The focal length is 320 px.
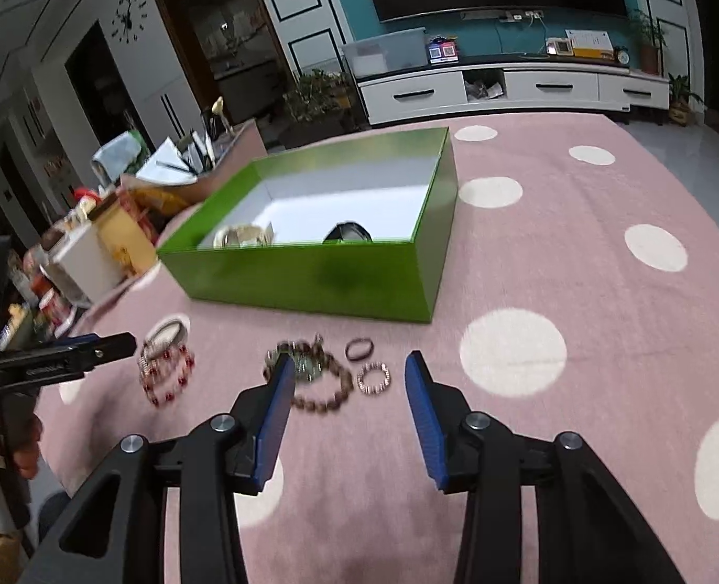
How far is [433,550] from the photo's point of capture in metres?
0.12

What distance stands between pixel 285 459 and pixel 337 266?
13.0cm

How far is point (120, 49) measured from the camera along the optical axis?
1.69m

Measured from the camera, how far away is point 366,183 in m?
0.39

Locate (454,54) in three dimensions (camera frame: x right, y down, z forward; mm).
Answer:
(551, -1334, 1408)

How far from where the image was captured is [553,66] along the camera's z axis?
1201mm

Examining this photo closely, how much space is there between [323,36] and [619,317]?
88.31 inches

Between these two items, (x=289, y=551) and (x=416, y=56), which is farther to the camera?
(x=416, y=56)

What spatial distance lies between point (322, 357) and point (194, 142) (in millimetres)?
522

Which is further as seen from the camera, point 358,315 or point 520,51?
point 520,51

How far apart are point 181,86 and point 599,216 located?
116.77 inches

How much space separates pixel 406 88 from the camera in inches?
60.67

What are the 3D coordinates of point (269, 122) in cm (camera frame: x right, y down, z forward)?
(-104.2, -194.9, 326.7)

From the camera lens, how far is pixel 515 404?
165 mm

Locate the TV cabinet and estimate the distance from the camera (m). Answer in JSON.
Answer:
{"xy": [514, 88], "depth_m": 1.375}

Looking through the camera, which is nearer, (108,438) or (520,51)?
(108,438)

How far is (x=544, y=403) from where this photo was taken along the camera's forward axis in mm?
159

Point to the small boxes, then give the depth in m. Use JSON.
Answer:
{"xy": [444, 51], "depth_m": 1.409}

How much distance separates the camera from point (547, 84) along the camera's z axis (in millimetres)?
1290
